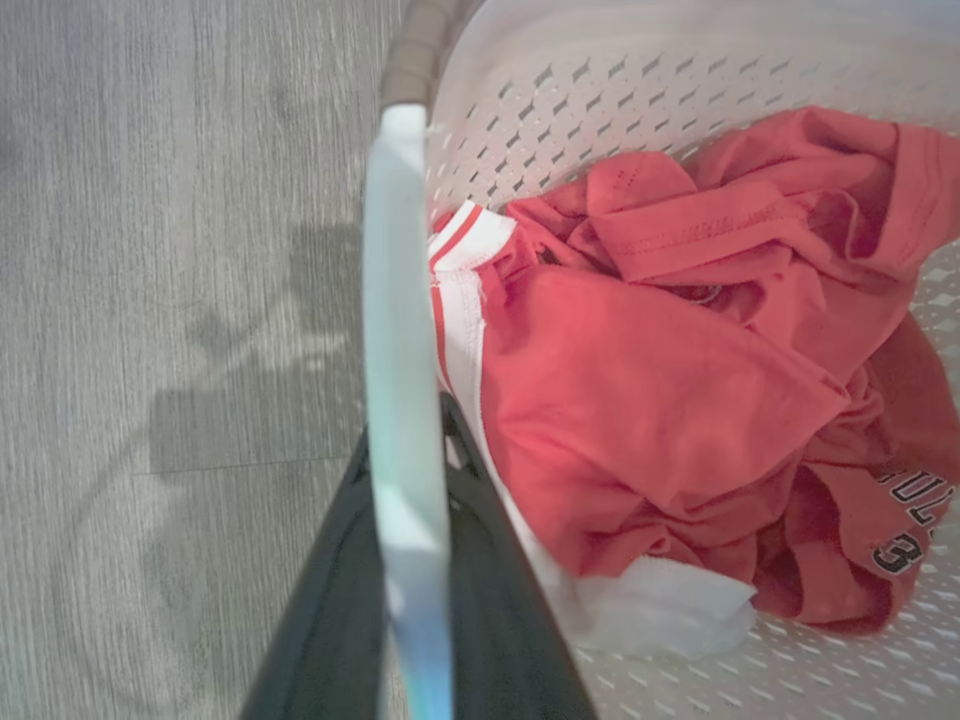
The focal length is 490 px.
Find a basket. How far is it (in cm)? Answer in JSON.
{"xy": [569, 82], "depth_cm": 14.3}
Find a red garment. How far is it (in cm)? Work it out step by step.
Pixel: (721, 423)
Opposite edges: (681, 560), (774, 117)
Span in the image = sqrt((774 - 681)^2 + (560 - 117)^2) = 453 px
Real span ≈ 16.8 cm
Depth = focal length * real span / span in the image = 490 * 16.8 / 453 = 18.2 cm
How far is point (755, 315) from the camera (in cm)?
17.5
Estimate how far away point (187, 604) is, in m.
0.23
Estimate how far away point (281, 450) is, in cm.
24.0
